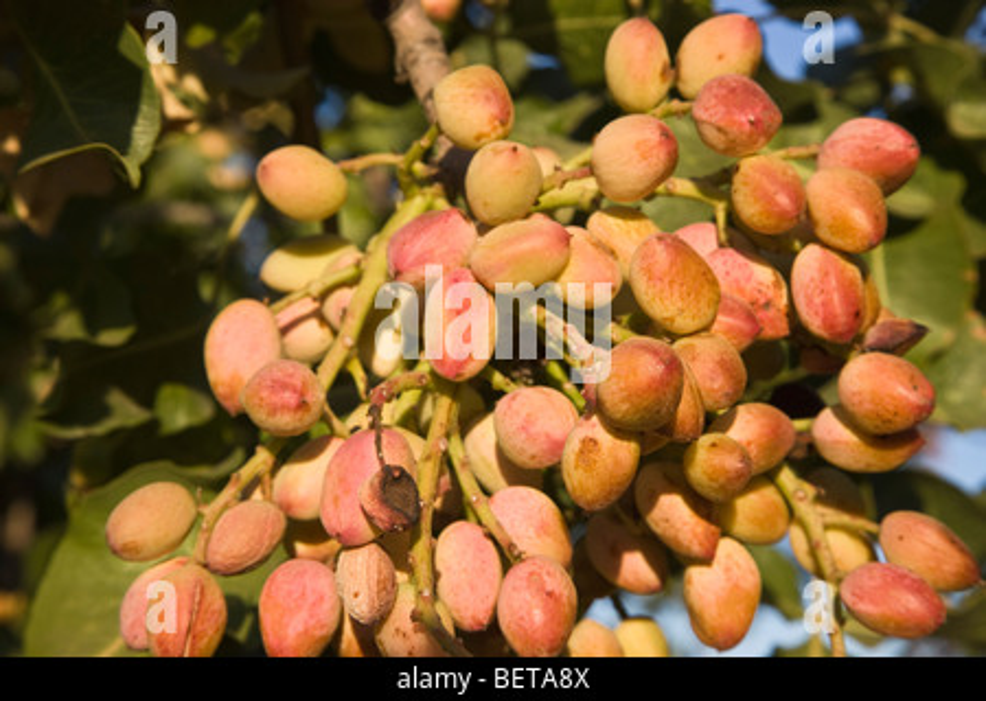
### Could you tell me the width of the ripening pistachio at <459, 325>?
1.3 centimetres

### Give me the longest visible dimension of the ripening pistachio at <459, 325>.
2.1 centimetres

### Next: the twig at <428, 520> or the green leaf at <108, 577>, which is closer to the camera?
the twig

